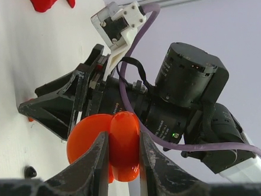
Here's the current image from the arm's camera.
distance from the point at (188, 88) to the point at (209, 104)? Report lengths in centimetres. Format: JSON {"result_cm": 3.7}
What's the depth to the point at (183, 80)? Report lengths in centimetres. Format: JSON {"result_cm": 24.3}
Give me the depth of the point at (58, 99). Report lengths in centimetres. Format: JSON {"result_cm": 26.6}
At what distance from the camera does the point at (16, 107) appear? Report lengths in centimetres. Format: JSON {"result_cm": 29.6}
What's the 3D distance the point at (183, 80) to the point at (219, 109)? Report lengths in centimetres. Format: JSON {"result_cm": 9.1}
What's the camera depth reading for the point at (115, 124)? Report lengths in centimetres. Format: JSON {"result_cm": 14.5}
distance from camera to the point at (209, 104)? Report lengths in centimetres. Format: JSON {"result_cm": 26.4}
